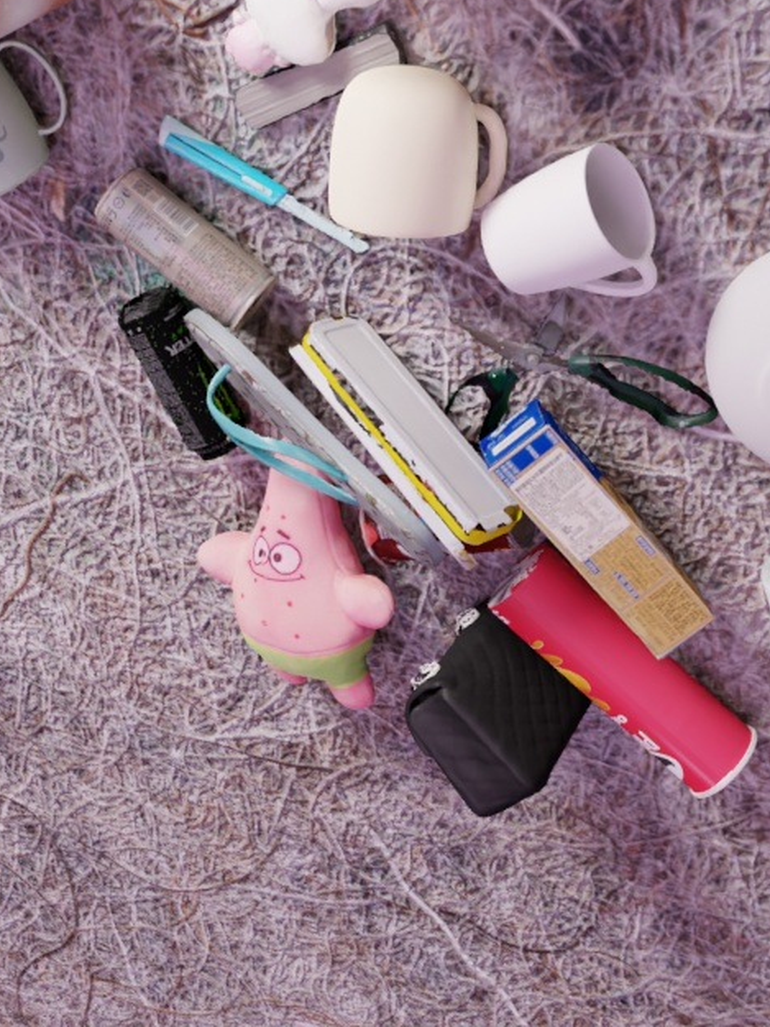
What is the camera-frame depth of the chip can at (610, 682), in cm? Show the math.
Opposite edges: (516, 574), (737, 775)
Real size across the view ≈ 23.0 cm
Size in the image = sqrt((737 - 516)^2 + (775 - 574)^2) = 299 px
Focal length ≈ 1510 px
Depth = focal length * real size / size in the image = 1510 * 23.0 / 299 = 116.2 cm
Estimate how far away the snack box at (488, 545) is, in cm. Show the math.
Opposite edges: (361, 535), (539, 535)
Real size across the view ≈ 13.5 cm
Size in the image = 539 - 361 = 178 px
Depth = focal length * real size / size in the image = 1510 * 13.5 / 178 = 114.5 cm
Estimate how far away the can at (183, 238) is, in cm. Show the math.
Opposite edges: (110, 185), (256, 305)
Real size across the view ≈ 14.1 cm
Size in the image = sqrt((256 - 110)^2 + (305 - 185)^2) = 189 px
Depth = focal length * real size / size in the image = 1510 * 14.1 / 189 = 112.7 cm
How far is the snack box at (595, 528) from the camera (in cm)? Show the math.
Opposite edges: (503, 423), (689, 638)
Real size across the view ≈ 20.4 cm
Size in the image = sqrt((689 - 503)^2 + (638 - 423)^2) = 284 px
Depth = focal length * real size / size in the image = 1510 * 20.4 / 284 = 108.5 cm
